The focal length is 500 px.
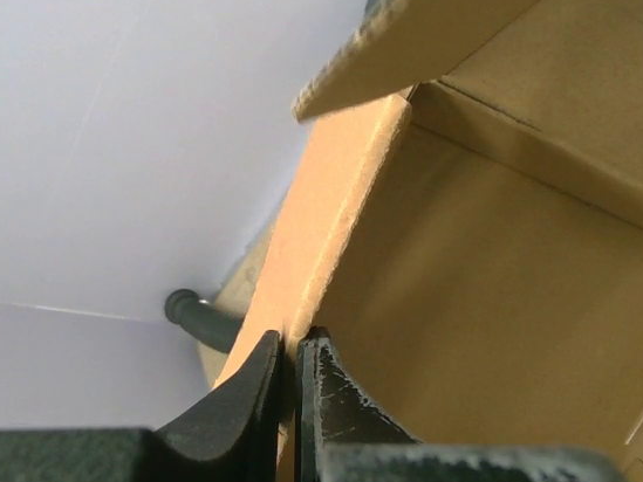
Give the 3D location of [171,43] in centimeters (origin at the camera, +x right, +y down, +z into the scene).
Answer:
(-14.5, -19.1, 49.0)

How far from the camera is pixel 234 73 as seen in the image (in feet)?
1.74

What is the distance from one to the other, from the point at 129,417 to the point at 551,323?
554 millimetres

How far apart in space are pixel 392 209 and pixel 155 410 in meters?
0.56

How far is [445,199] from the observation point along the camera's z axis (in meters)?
0.20

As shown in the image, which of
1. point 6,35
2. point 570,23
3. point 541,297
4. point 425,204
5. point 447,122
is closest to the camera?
point 570,23

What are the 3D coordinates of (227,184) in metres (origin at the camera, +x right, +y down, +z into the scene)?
(-0.116, -0.070, 0.627)

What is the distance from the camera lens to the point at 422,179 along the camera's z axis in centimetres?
19.4

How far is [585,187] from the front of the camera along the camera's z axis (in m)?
0.19

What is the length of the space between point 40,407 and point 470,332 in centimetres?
54.3

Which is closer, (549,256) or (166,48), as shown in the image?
(549,256)

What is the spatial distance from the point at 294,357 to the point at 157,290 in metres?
0.63

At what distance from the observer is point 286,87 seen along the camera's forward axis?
0.56 meters

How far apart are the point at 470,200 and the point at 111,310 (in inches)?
25.01

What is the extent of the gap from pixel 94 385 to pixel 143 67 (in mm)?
390

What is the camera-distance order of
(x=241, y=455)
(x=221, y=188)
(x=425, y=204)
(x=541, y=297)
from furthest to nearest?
(x=221, y=188)
(x=541, y=297)
(x=425, y=204)
(x=241, y=455)

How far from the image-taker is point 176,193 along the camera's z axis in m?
0.61

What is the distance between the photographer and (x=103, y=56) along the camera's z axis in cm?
47.8

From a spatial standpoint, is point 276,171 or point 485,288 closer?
point 485,288

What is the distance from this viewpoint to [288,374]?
0.408 feet

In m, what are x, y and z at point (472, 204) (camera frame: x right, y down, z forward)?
(0.061, -0.015, 0.201)

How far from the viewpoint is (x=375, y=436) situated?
76mm
